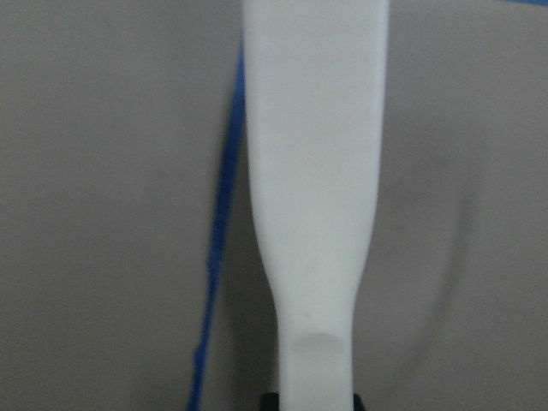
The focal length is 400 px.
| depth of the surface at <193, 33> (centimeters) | 24.9 |
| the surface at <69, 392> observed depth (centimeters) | 27.1 |
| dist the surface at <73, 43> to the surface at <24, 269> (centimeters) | 15.2 |
